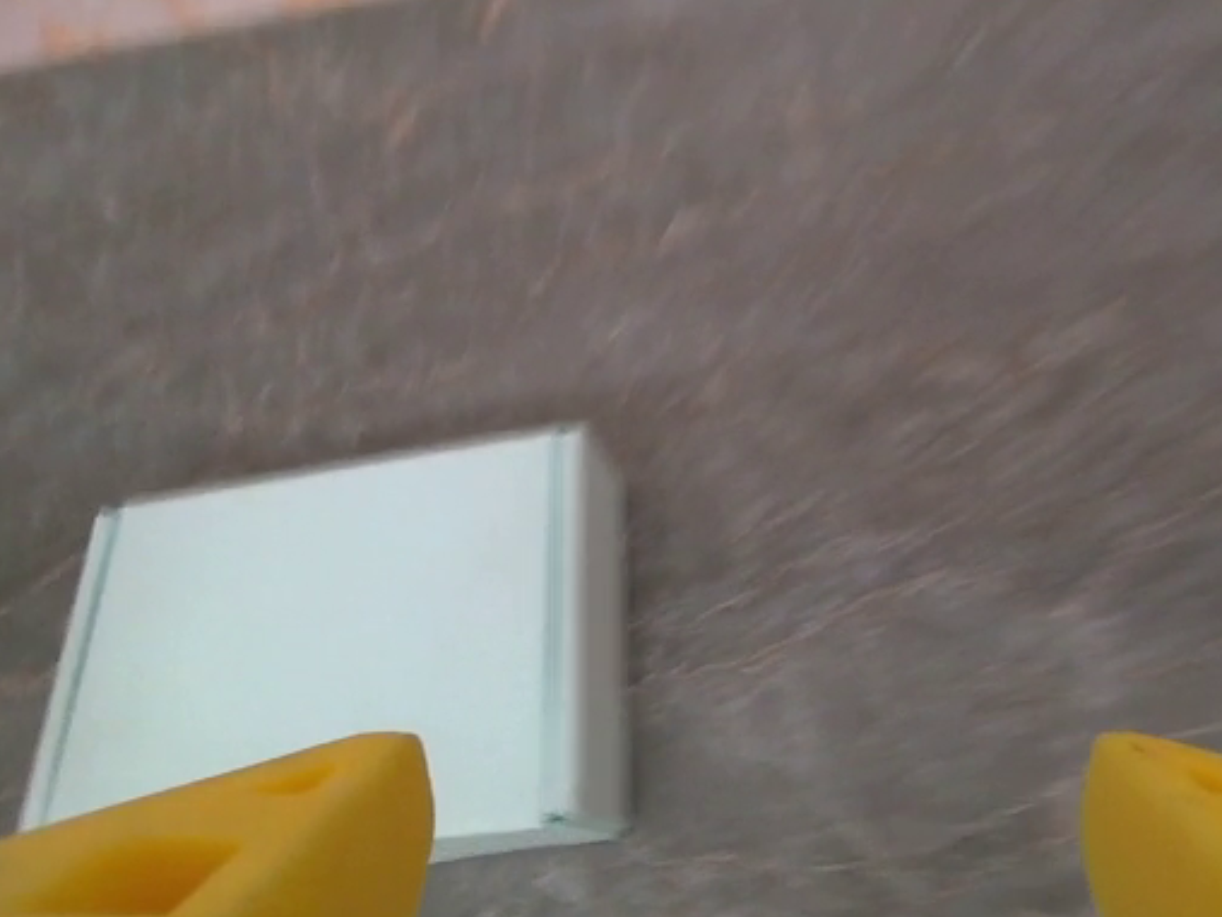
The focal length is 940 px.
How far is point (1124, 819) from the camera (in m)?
0.085
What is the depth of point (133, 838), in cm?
7.1
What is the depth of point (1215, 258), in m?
0.284
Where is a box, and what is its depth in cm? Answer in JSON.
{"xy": [431, 593], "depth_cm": 24.7}
